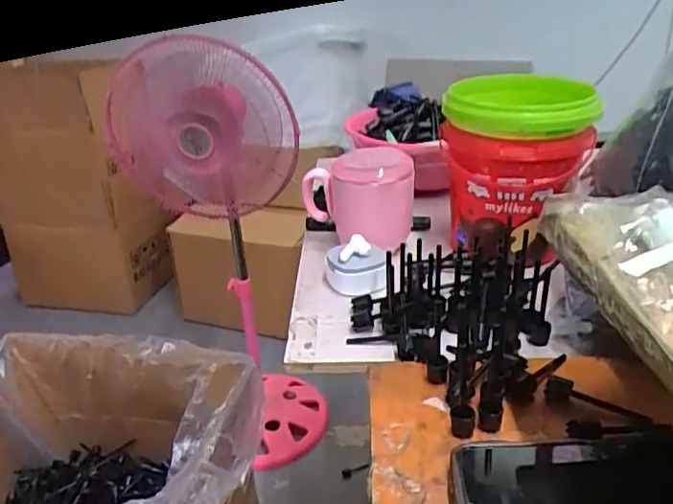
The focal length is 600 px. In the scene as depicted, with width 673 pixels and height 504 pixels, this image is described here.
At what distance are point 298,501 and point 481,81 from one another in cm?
95.4

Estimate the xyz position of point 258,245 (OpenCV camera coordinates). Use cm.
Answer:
(-20.5, -1.6, 157.1)

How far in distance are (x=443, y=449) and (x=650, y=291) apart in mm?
159

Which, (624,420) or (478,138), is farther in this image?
(478,138)

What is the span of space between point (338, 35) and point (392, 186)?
146.3cm

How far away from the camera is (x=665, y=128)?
0.365m

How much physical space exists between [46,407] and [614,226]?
3.333ft

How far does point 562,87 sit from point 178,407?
0.763m

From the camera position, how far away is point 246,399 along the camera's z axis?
877 mm

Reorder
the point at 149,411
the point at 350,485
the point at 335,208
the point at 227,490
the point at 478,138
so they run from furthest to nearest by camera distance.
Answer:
the point at 350,485
the point at 149,411
the point at 227,490
the point at 335,208
the point at 478,138

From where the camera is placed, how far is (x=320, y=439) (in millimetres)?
1320

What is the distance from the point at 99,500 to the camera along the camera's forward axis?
96.7cm

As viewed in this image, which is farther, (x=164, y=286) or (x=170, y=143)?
(x=164, y=286)

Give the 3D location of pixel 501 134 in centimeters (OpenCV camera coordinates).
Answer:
(13.3, -9.4, 48.1)

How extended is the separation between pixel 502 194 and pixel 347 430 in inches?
38.48

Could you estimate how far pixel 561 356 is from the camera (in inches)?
16.81

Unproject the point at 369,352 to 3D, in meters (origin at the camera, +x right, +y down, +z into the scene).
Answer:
(0.025, 0.077, 0.460)

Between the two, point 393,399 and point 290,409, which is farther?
point 290,409

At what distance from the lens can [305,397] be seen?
141.7cm

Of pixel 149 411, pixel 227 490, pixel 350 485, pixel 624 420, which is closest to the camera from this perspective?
pixel 624 420

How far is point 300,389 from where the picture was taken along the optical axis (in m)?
1.434

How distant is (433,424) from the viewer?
1.248ft

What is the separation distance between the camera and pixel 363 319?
1.566 feet
